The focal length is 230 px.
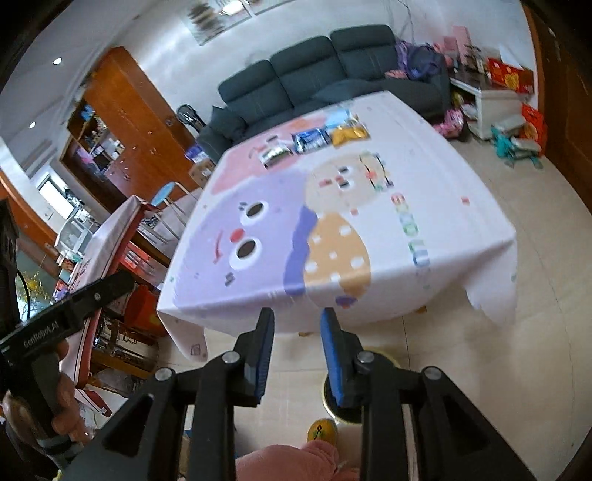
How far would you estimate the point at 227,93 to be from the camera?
1.671 m

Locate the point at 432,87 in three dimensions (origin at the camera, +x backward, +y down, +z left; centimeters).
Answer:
(-105.6, -119.4, -95.9)

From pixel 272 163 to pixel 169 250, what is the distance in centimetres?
185.1

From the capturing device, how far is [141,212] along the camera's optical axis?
1084mm

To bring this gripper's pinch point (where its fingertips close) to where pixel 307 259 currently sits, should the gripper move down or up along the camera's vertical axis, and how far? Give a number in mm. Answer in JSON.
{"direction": "up", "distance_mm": 31}

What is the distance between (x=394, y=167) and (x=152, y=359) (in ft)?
5.622

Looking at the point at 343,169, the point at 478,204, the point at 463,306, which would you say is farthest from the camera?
the point at 463,306

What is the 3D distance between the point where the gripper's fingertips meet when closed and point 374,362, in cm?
6.3

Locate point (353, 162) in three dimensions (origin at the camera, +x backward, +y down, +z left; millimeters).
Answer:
(-399, -177, -108)

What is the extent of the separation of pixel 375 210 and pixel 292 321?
0.230 metres

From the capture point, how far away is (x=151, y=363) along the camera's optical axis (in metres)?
1.203

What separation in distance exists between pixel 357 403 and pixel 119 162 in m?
3.318

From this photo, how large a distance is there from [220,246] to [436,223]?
0.372m

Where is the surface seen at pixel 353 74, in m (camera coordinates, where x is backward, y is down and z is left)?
(-1.440, -1.542, -0.480)

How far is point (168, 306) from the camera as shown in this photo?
396 millimetres

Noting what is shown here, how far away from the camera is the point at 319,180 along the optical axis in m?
0.411

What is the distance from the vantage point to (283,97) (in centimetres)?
170.2

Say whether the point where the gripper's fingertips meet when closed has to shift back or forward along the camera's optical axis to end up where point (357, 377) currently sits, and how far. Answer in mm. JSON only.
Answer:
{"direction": "back", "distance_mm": 58}

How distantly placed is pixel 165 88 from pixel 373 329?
293.0cm

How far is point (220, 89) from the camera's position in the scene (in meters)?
1.653

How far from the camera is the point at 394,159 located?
35.6cm

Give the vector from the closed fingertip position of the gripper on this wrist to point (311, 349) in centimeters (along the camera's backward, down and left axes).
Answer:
(-76.2, 36.1, -5.7)

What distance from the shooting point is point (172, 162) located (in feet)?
7.214

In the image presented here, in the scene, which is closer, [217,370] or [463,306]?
[217,370]

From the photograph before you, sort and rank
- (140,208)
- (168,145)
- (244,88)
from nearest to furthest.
(140,208)
(244,88)
(168,145)

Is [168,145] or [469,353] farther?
[168,145]
